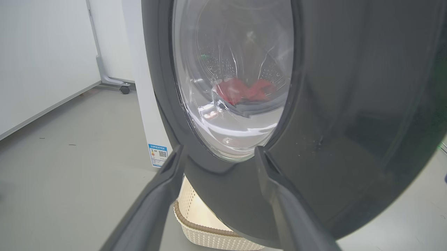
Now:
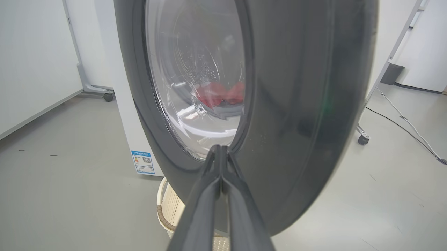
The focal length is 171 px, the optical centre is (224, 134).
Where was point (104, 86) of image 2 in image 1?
[121, 79]
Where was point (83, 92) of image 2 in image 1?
[101, 83]
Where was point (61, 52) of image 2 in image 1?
[82, 44]
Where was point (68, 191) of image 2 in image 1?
[86, 180]
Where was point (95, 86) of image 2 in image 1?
[112, 79]
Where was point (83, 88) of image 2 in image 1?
[102, 80]
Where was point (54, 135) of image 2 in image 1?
[73, 125]
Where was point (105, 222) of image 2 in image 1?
[121, 213]
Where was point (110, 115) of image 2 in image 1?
[126, 108]
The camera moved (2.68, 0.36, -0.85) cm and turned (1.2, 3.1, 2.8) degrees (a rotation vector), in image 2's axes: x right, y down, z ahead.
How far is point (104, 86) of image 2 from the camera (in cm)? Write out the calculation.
In image 1: (121, 79)
Lens distortion: small
Corrected for the turn = (121, 79) rotated by (-1.2, -3.1, -2.8) degrees = (106, 87)
Parallax in x = 106 - 104 = 2 px, too small to triangulate
Depth ≈ 111.7 cm
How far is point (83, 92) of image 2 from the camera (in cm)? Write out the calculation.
In image 1: (101, 83)
Lens distortion: too large to triangulate
Depth ≈ 113.8 cm
